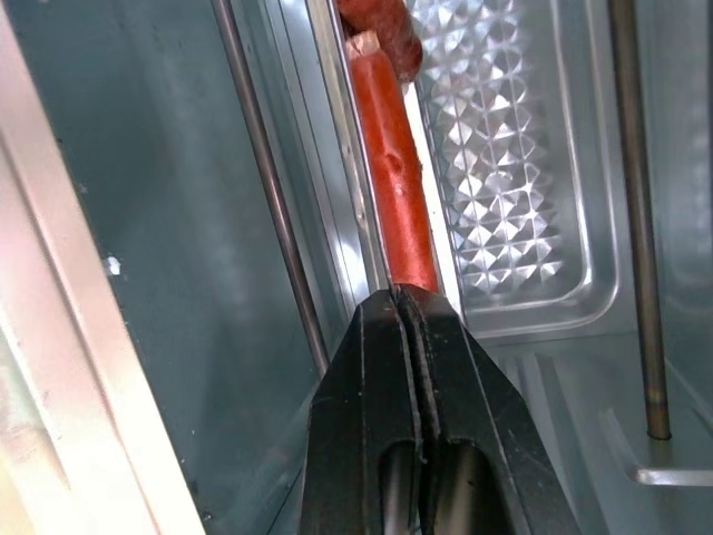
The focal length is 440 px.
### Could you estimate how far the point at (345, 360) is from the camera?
7.2 cm

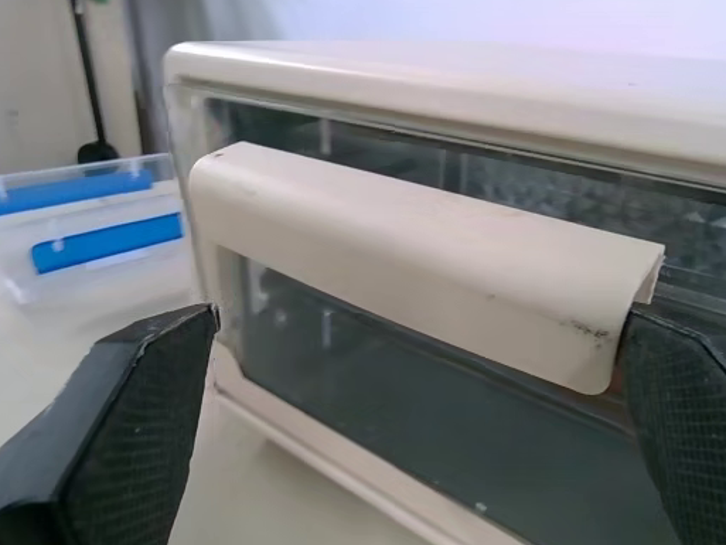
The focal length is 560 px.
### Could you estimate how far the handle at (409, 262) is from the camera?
11.9 cm

